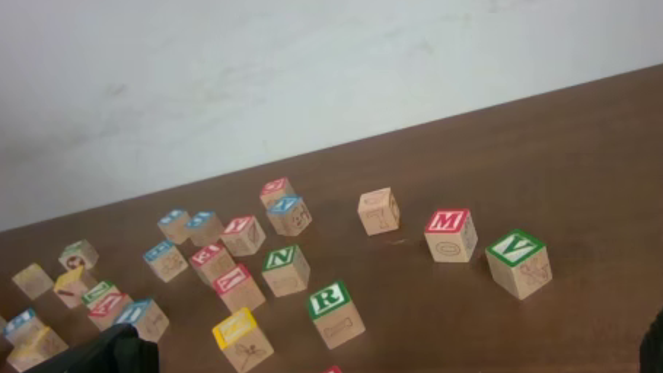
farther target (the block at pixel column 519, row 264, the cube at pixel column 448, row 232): the cube
